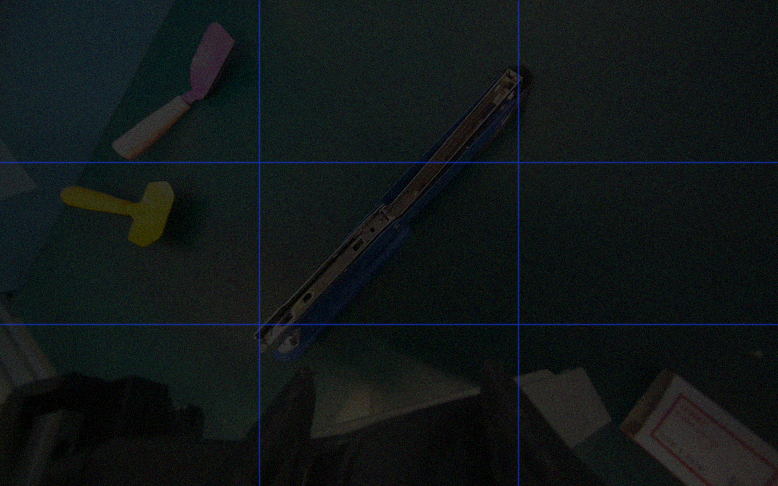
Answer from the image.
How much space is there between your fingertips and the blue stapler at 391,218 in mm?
122 mm.
